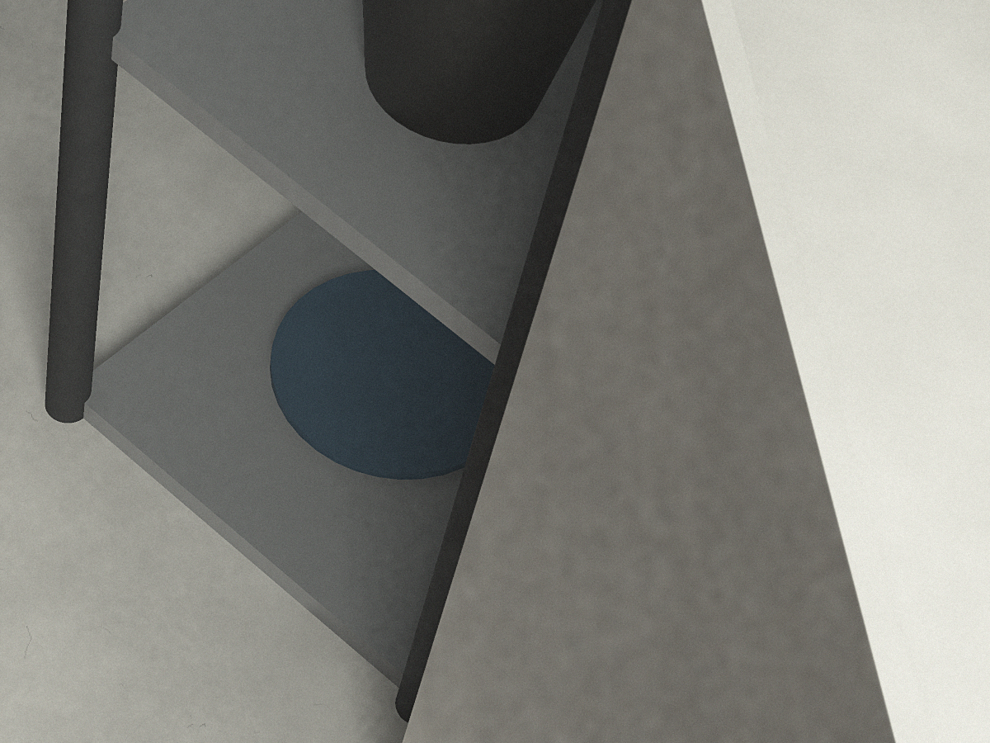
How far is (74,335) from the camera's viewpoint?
0.957 m

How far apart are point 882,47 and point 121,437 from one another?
539mm

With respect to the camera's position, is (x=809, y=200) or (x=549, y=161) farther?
(x=549, y=161)

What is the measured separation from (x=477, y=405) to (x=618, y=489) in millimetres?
450

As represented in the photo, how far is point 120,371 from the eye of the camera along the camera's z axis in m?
1.009

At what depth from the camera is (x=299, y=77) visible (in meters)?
0.835

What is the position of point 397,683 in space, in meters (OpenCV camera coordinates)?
(-0.037, 0.118, 0.958)

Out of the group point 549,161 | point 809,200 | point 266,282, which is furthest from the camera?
point 266,282

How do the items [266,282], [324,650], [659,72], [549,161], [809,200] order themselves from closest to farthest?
[809,200] → [659,72] → [549,161] → [324,650] → [266,282]

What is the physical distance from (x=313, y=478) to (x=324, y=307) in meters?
0.082

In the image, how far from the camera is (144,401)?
1003 millimetres

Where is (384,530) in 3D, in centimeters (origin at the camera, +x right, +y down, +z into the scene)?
(-4.3, 6.2, 98.7)

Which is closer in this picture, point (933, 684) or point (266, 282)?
point (933, 684)

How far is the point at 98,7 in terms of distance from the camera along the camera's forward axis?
816 mm

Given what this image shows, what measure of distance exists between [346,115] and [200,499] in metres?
0.212

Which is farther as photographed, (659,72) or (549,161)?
(549,161)

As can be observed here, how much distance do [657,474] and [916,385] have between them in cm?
9.6

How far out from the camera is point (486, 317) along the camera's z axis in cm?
79.0

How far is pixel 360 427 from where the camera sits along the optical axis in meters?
1.009

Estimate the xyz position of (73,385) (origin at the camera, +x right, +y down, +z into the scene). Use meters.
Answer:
(-0.163, 0.005, 0.983)

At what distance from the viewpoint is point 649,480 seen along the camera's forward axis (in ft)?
1.811

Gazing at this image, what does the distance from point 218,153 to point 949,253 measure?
0.653m

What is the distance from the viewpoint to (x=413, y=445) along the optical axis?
1.008 metres
